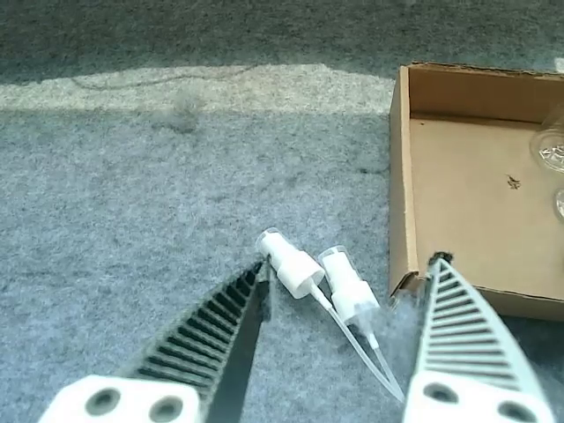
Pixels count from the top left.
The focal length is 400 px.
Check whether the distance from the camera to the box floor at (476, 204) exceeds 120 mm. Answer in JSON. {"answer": true}
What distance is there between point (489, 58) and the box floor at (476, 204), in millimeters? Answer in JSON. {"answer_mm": 148}
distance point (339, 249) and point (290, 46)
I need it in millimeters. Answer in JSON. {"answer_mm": 194}
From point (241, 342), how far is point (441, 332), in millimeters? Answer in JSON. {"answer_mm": 48}
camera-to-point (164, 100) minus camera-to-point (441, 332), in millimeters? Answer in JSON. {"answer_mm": 221}
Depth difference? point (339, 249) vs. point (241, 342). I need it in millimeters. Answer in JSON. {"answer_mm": 147}
